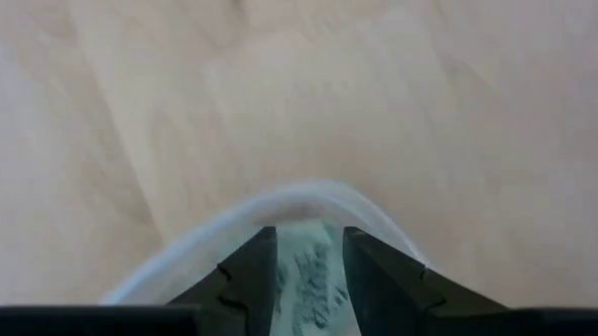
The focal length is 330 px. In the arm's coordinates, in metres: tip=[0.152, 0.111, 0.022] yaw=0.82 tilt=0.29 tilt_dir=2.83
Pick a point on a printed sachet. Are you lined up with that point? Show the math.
Printed sachet: pixel (307, 287)
Going straight down, the gripper lands at: (311, 220)
Gap right in the image: about 0.000 m
Gap up in the image: about -0.028 m
Image right, in the arm's axes = (cos(yaw), sin(yaw)) = (cos(0.82), sin(0.82)) = (0.682, 0.731)
Image up, in the arm's axes = (-sin(yaw), cos(yaw)) = (-0.731, 0.682)
Move = gap right * image right + gap up * image up = 0.000 * (0.682, 0.731) + (-0.028) * (-0.731, 0.682) = (0.020, -0.019) m
Target = tip + move = (0.152, 0.111) + (0.020, -0.019) = (0.172, 0.092) m
Length of the move = sqrt(0.020^2 + (-0.019)^2) = 0.028 m
Lined up (within 0.02 m)? 0.028 >= 0.02, so no
